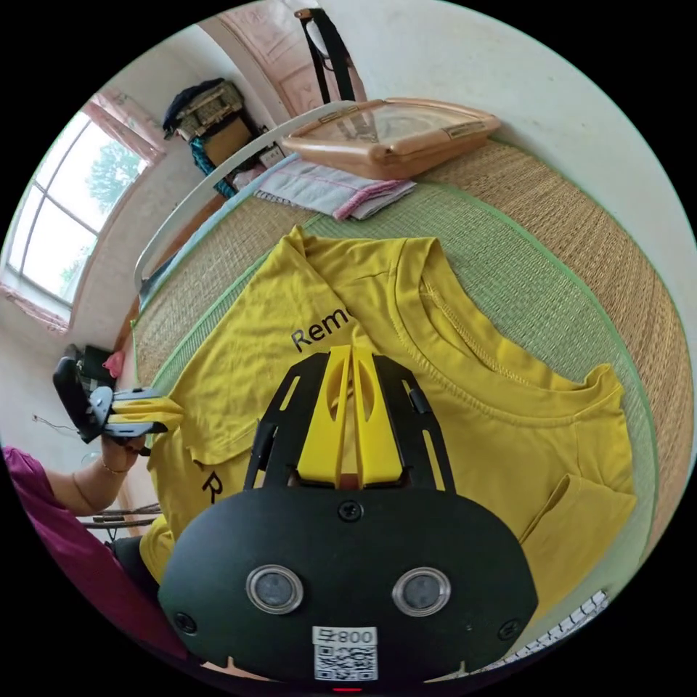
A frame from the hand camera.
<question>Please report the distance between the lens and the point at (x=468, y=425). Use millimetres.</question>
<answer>142 mm</answer>
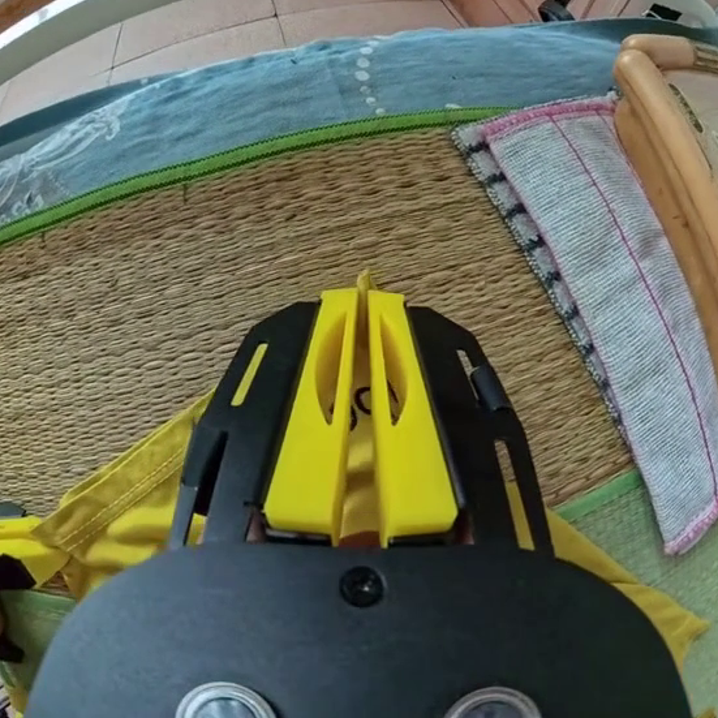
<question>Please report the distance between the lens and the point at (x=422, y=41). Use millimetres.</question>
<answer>222 mm</answer>
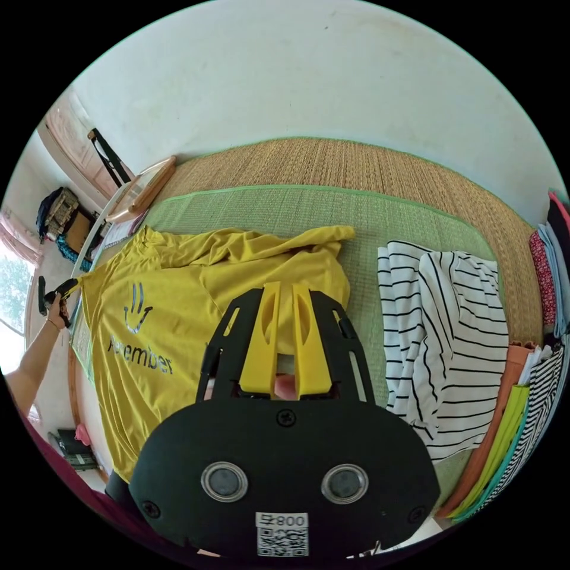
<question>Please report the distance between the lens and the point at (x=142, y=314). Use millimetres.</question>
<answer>295 mm</answer>
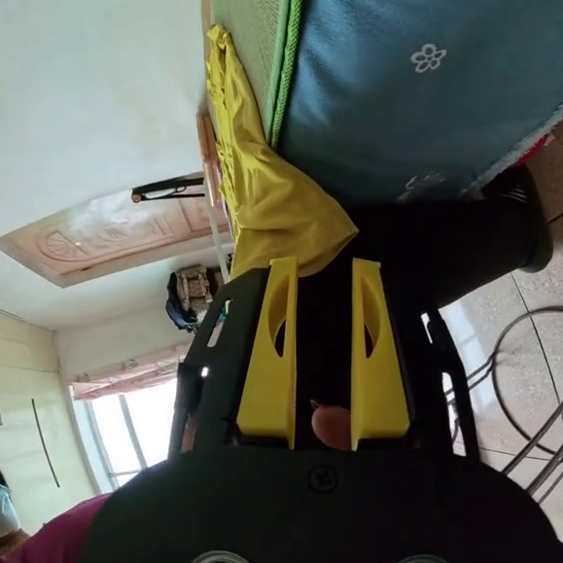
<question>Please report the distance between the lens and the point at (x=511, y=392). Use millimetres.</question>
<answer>1104 mm</answer>
